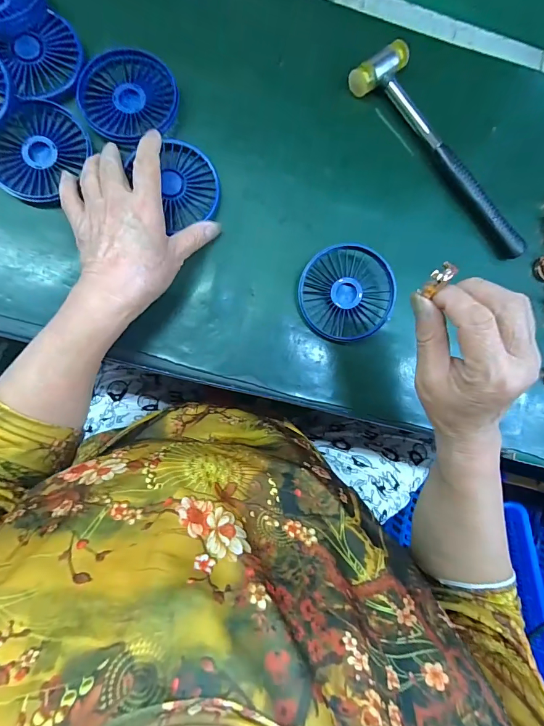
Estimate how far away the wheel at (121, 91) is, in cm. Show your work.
Edge pixels: (76, 96), (178, 96)
Physical size ≈ 9.4 cm
Size in the image = 178 - 76 = 102 px
Focal length ≈ 370 px
Distance = focal length × physical size / size in the image = 370 × 9.4 / 102 = 34.1 cm
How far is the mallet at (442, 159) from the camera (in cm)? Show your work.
Edge pixels: (379, 50), (504, 259)
Physical size ≈ 24.4 cm
Size in the image = √((504 - 379)² + (259 - 50)²) = 244 px
Distance = focal length × physical size / size in the image = 370 × 24.4 / 244 = 37.0 cm
